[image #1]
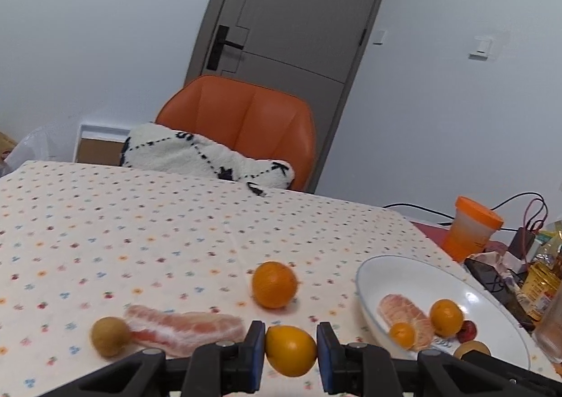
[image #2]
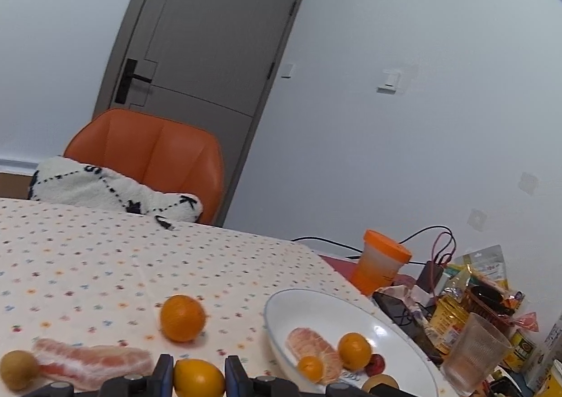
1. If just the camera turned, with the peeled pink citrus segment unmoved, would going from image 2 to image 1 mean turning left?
yes
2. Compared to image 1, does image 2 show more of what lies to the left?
no
